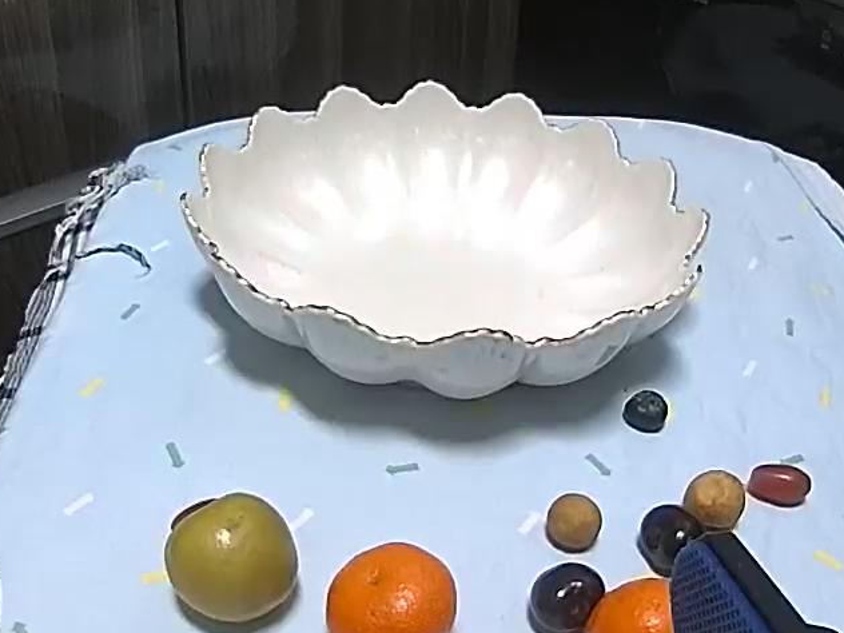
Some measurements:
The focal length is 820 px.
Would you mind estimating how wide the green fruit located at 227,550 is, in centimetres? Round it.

Somewhere near 5 cm.

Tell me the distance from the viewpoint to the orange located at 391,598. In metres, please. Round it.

Maybe 0.27 m.

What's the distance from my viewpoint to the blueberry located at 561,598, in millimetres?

I'd estimate 280 mm.

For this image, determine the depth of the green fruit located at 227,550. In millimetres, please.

I'd estimate 276 mm.

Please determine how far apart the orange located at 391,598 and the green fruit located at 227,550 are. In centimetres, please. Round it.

I get 6 cm.

